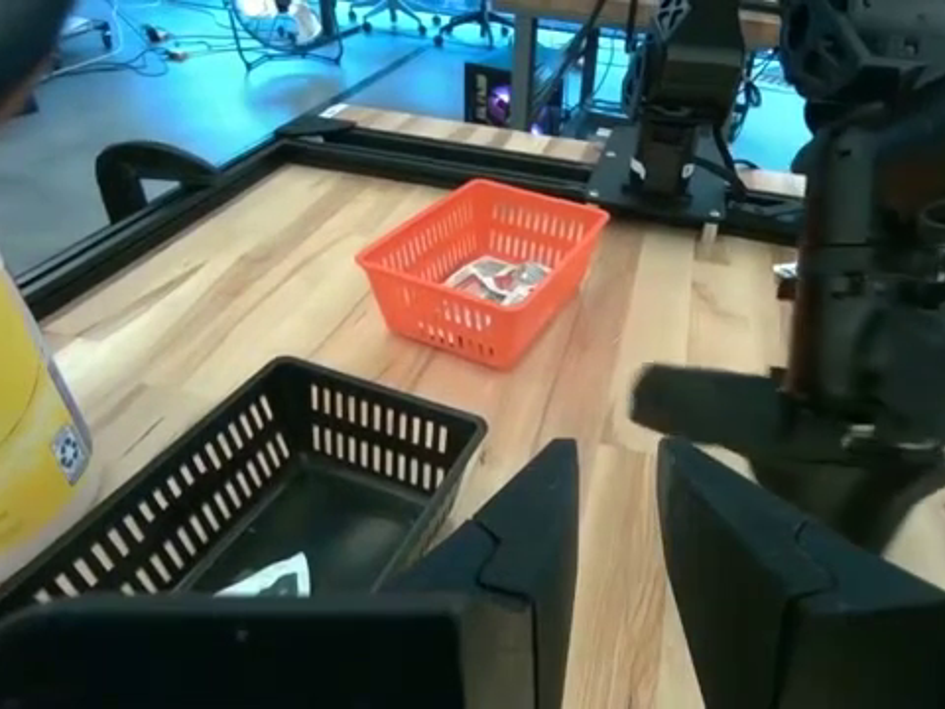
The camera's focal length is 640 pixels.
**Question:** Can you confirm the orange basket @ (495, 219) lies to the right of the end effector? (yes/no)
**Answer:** no

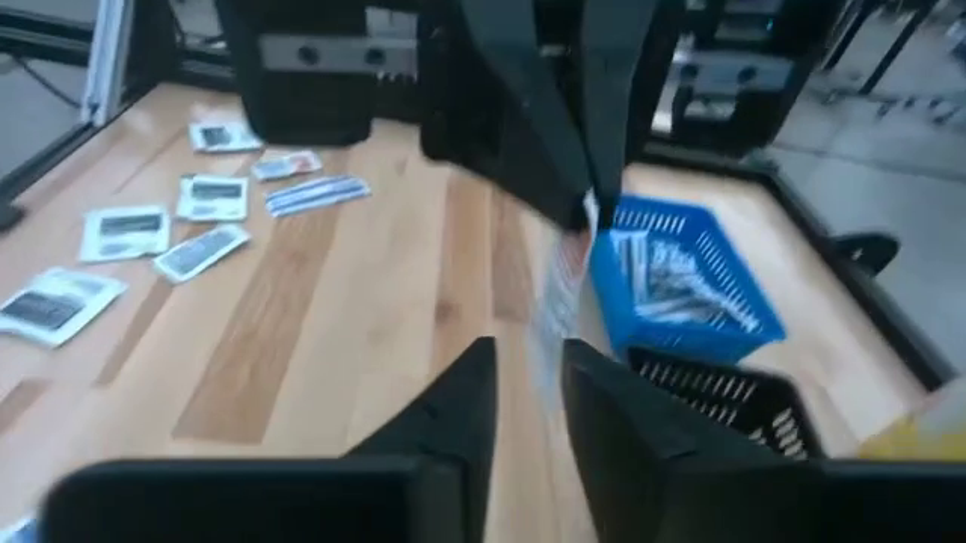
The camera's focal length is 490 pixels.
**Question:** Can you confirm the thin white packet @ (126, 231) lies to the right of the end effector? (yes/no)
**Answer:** no

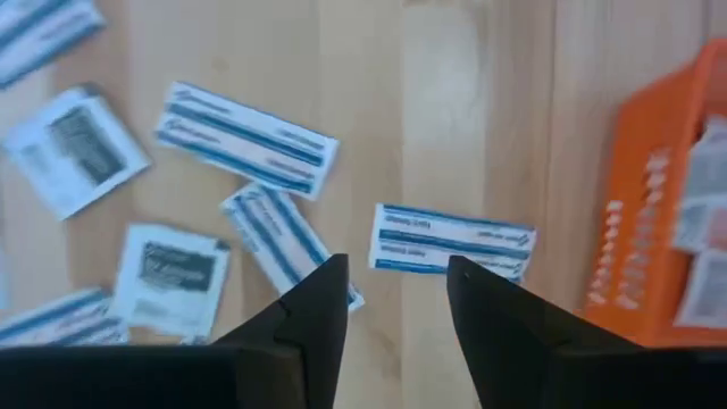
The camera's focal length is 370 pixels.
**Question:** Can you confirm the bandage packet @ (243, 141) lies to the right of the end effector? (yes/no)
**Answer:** no

